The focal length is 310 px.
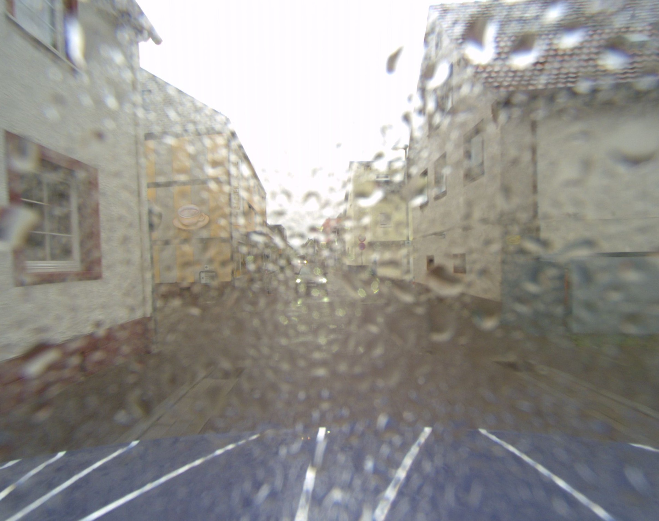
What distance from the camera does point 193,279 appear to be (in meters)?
17.5

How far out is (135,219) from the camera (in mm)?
5445

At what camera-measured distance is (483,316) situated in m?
7.92

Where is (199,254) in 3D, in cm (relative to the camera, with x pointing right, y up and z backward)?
(-736, 32, -1751)

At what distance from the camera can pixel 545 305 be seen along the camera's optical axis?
5849 millimetres

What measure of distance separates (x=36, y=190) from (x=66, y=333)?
5.89 feet

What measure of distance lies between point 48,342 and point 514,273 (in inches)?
311

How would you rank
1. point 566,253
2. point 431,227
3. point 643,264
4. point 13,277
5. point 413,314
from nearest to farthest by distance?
1. point 13,277
2. point 643,264
3. point 566,253
4. point 413,314
5. point 431,227

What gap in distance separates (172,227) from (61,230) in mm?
14578

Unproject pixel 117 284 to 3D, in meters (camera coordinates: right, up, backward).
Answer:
(-3.41, -0.39, -4.93)

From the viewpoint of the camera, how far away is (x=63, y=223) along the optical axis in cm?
418

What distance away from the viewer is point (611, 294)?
5.70 metres

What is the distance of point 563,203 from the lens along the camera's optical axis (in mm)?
6968

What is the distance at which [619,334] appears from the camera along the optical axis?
5666 mm

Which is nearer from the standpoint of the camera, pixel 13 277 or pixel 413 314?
pixel 13 277

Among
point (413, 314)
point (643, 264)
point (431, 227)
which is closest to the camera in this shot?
point (643, 264)

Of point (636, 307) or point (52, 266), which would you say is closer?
point (52, 266)

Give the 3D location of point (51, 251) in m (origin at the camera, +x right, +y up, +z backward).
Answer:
(-3.91, 0.12, -4.32)

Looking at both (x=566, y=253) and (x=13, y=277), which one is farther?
(x=566, y=253)

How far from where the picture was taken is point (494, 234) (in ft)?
23.9

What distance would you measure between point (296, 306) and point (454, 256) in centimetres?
622

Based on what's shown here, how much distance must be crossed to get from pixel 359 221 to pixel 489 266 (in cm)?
2422

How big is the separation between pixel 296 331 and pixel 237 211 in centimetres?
1175
